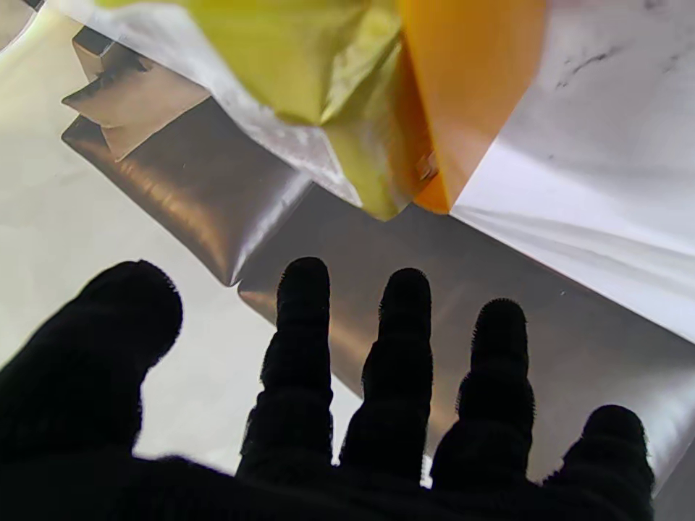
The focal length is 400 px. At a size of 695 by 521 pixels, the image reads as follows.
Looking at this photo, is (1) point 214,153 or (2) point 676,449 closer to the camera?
(2) point 676,449

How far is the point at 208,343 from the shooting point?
1.319ft

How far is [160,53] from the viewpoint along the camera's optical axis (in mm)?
514

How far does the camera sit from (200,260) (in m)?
0.439

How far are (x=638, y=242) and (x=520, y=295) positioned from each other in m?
0.128

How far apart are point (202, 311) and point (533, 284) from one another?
32.2 cm

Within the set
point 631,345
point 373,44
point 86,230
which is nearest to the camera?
point 373,44

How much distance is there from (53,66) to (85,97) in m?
0.117

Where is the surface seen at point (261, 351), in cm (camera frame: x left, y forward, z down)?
(8.2, 38.2, 8.7)

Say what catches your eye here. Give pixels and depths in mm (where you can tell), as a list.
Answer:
- box wall (474, 87)
- sofa (213, 189): 467 mm
- pack (314, 79)

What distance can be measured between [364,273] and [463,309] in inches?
3.82

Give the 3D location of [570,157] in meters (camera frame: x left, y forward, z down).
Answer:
(-0.104, 0.179, -0.048)

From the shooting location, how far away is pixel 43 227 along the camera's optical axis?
52.2 centimetres

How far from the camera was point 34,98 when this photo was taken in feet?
2.045

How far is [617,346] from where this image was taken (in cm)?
29.4

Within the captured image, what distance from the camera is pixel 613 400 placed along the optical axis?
0.283m

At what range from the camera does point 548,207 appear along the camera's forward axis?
236 mm
